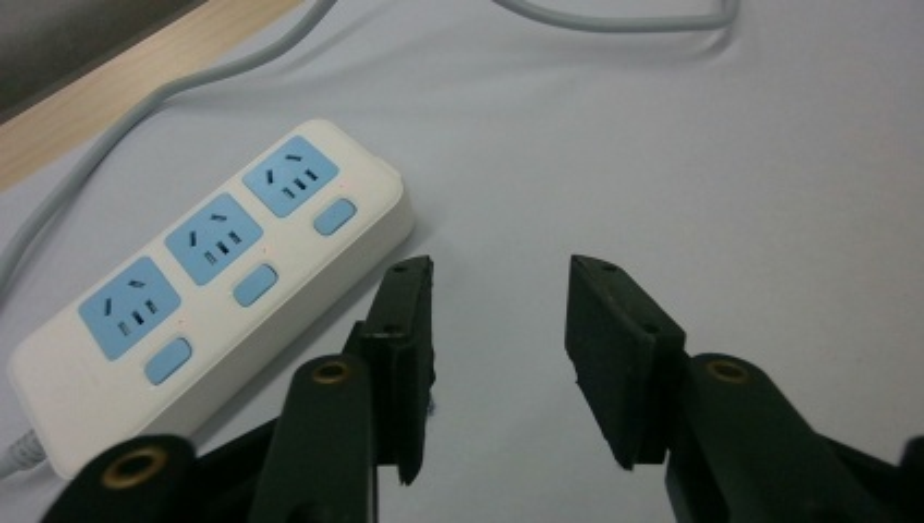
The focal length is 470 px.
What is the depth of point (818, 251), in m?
0.199
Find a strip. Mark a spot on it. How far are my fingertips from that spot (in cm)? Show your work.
Where the fingertips would meet: at (502, 293), depth ≈ 11.4 cm
Strip: at (205, 284), depth ≈ 19.2 cm
Forward = object depth − fingertip depth = 19.2 − 11.4 = 7.8 cm
Right of the fingertips ≈ -11.4 cm
Down from the fingertips ≈ 0.2 cm
Total distance = √(forward² + right² + down²) = √(7.8² + (-11.4)² + 0.2²) = 13.8 cm
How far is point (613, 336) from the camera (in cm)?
8.1
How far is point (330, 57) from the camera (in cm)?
28.9
